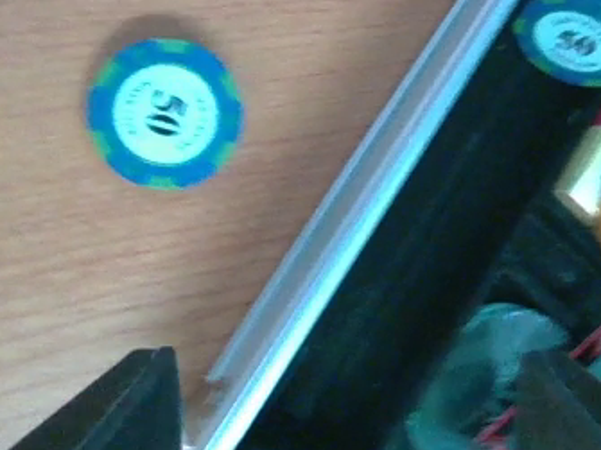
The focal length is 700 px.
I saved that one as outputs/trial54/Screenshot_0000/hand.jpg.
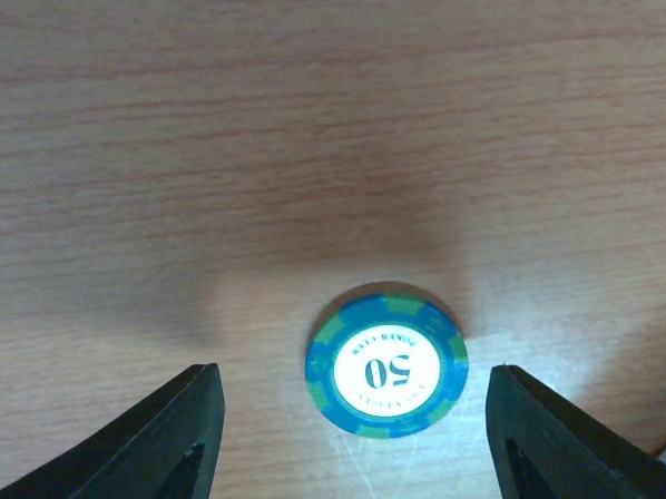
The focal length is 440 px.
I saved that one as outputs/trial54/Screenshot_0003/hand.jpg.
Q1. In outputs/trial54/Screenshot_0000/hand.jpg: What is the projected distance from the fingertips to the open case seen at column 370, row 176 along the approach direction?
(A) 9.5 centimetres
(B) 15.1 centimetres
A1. A

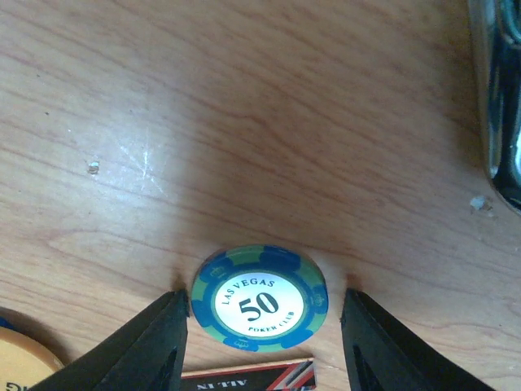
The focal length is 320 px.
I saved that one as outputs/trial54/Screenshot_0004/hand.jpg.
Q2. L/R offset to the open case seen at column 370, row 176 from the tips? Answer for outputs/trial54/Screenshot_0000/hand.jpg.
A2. Right 0.5 centimetres.

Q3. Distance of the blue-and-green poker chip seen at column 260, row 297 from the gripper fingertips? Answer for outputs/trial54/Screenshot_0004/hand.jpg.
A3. 0.9 centimetres.

